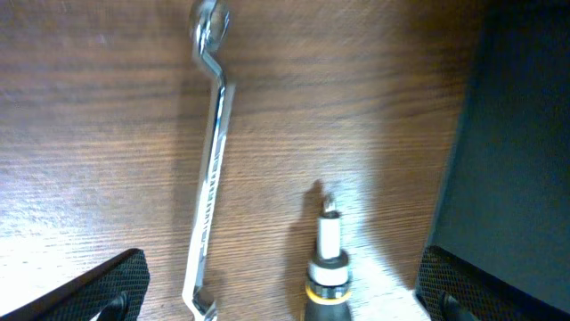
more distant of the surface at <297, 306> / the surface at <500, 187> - The surface at <297, 306>
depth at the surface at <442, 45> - 141 millimeters
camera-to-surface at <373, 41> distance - 133 millimeters
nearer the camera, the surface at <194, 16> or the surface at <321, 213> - The surface at <194, 16>
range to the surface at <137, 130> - 123 millimeters
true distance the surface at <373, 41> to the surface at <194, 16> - 79 millimeters
